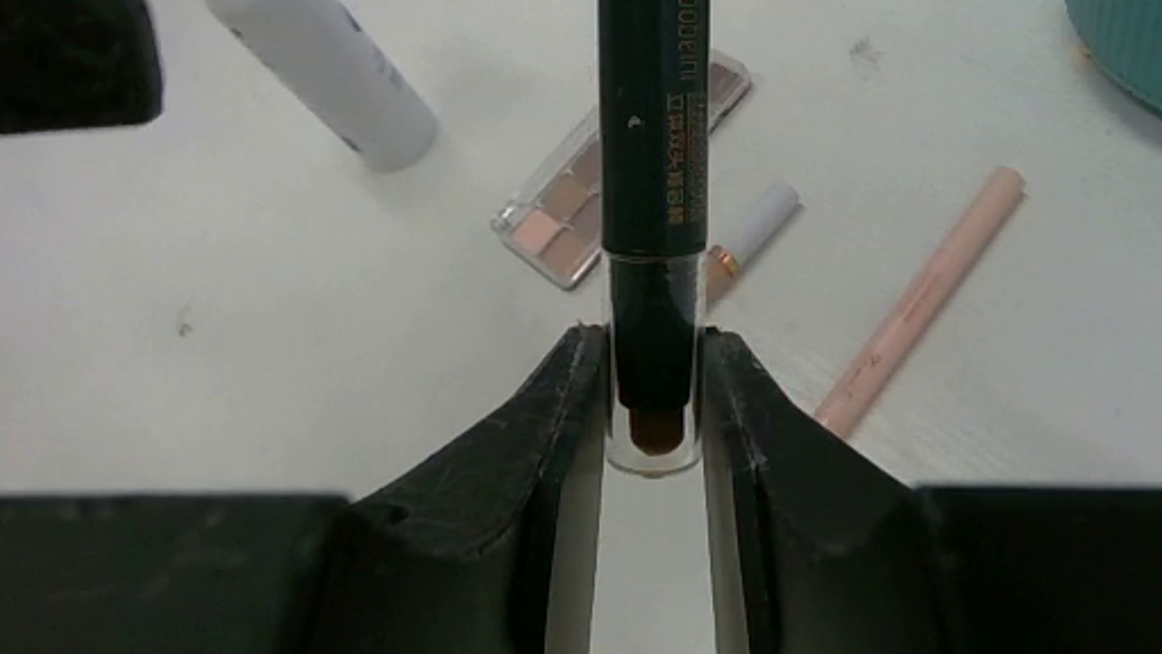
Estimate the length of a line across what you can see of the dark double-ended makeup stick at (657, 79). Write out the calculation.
Real size ≈ 1.5 cm
Edge pixels: (600, 79), (706, 79)
Size in the image = 706 - 600 = 106 px
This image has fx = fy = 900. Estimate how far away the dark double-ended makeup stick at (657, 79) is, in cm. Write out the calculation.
Depth = focal length * real size / size in the image = 900 * 1.5 / 106 = 12.7 cm
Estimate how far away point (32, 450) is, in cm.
43.5
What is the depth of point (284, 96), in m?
0.508
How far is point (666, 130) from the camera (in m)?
0.129
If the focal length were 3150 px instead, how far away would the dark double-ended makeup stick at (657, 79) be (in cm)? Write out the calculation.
Depth = focal length * real size / size in the image = 3150 * 1.5 / 106 = 44.6 cm
